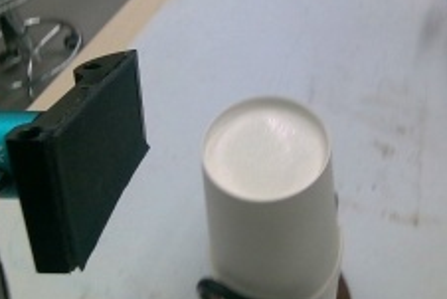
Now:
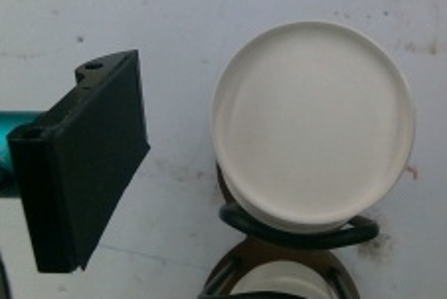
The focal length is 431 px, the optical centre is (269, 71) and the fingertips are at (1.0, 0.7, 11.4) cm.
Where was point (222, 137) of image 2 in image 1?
[205, 166]
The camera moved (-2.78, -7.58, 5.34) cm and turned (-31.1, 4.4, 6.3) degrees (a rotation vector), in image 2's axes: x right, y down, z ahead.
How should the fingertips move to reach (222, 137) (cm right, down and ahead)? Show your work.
In image 1: (205, 166)
Lens distortion: small
Corrected for the turn = (205, 166) rotated by (31.1, -4.4, -6.3) degrees = (166, -66)
Parallax in y = -66 - 137 = -203 px
Pixels from centre = -66 - 71 = -137 px
Depth = (focal length * move down - pixels from centre * move ahead) / parallax = (431 * (-7.58) - (-137) * 5.34) / (-203) = (-3266.98 - (-731.58)) / (-203) = -2535.4 / (-203) = 12.5 cm
Right of the camera = (x - centre x) * depth / focal length = (222 - 269) * 12.5 / 431 = -1.4 cm
Down from the camera = (y - centre y) * depth / focal length = (137 - 71) * 12.5 / 431 = 1.9 cm
Offset = (right, down, depth) - fingertips = (-1.4, 1.9, 12.5) - (1.0, 0.7, 11.4) = (-2.4, 1.2, 1.1) cm
Between the fingers? maybe
